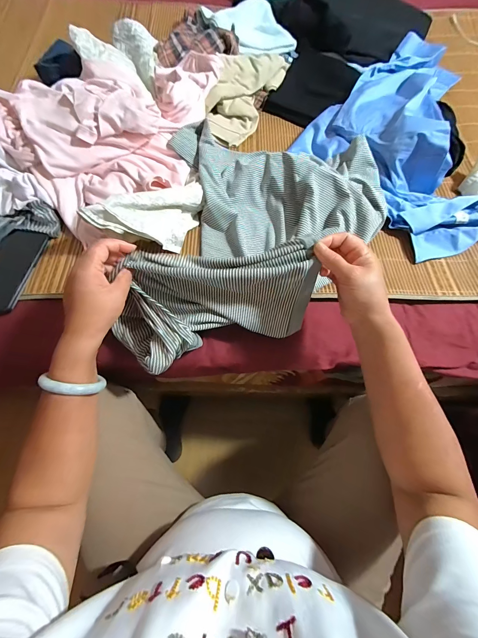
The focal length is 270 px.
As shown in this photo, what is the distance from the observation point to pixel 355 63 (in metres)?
0.708

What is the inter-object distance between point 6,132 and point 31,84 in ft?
0.367

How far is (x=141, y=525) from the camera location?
1.312ft

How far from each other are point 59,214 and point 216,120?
1.330ft

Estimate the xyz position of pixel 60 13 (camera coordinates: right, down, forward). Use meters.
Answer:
(-0.493, -0.842, 0.752)

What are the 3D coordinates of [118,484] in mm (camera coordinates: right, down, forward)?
(-173, 237, 390)

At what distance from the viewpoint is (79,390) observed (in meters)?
0.331

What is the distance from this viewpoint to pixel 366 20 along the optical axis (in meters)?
0.717

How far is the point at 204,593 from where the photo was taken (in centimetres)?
24.5

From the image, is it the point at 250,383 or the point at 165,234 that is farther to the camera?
the point at 250,383

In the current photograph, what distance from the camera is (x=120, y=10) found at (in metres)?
0.787

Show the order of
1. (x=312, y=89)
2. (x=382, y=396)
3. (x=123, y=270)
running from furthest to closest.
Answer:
(x=312, y=89)
(x=123, y=270)
(x=382, y=396)

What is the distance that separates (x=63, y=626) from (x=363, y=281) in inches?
17.25

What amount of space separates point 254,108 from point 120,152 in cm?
33.4

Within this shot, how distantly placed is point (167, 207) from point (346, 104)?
47.5cm

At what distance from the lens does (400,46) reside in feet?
2.355

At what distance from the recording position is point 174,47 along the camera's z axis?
0.646 meters

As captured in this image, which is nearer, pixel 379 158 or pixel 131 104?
pixel 131 104

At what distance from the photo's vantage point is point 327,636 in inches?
8.19

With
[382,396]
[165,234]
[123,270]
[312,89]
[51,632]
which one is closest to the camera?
[51,632]

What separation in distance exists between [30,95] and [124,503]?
2.410 ft

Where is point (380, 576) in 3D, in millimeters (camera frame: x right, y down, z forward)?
(186, 337, 356)

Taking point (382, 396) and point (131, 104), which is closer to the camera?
point (382, 396)
